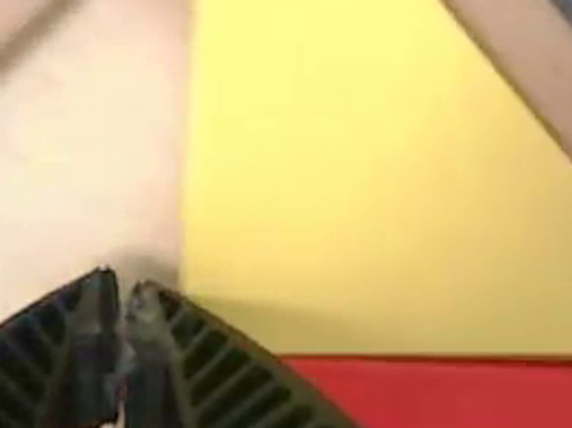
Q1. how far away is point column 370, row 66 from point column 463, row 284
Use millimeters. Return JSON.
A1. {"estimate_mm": 30}

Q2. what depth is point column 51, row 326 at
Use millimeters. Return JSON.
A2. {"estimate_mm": 113}

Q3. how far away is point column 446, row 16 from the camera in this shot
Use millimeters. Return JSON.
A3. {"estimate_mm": 117}

